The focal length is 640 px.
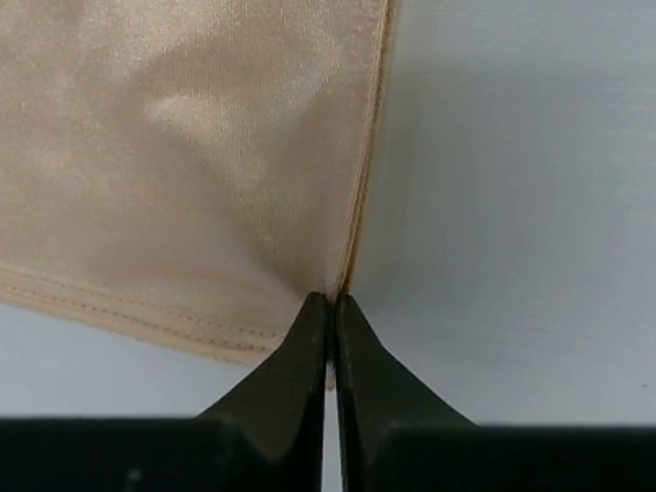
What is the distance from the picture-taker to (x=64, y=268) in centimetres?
17.4

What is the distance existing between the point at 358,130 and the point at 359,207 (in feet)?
0.057

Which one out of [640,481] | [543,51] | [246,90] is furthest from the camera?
[246,90]

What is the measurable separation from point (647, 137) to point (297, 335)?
2.89 inches

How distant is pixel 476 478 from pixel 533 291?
109mm

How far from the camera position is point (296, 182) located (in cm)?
14.0

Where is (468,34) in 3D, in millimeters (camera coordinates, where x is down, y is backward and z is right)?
(-39, -115, 26)

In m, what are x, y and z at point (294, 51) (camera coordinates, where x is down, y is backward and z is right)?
(-0.039, -0.126, -0.007)

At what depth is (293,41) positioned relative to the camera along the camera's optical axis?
125 millimetres

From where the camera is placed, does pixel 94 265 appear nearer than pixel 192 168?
No

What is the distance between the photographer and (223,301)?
0.541 ft

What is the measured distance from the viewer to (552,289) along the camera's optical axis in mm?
134

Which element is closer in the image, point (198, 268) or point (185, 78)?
point (185, 78)

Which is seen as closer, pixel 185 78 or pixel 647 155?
pixel 647 155

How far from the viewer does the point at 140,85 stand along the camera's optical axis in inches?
5.51

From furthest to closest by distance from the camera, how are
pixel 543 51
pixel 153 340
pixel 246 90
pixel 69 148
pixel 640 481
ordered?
pixel 153 340 → pixel 69 148 → pixel 246 90 → pixel 543 51 → pixel 640 481

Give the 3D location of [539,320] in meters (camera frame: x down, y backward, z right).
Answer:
(0.016, -0.138, 0.046)

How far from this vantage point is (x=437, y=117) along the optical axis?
0.124 metres

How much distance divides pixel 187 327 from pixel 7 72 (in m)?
0.076

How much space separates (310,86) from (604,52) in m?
0.055

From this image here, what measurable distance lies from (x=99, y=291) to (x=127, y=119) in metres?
0.053

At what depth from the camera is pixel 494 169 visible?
0.126 m

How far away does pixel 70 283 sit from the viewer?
0.578 ft
